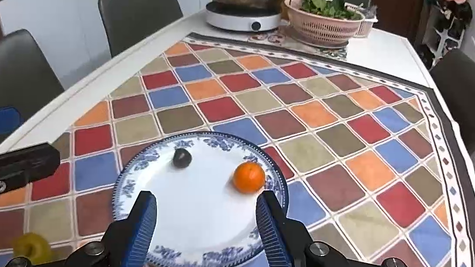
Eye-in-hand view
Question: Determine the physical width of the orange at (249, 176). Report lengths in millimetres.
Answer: ~38 millimetres.

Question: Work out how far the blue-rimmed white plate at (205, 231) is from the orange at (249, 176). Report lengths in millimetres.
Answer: ~83 millimetres.

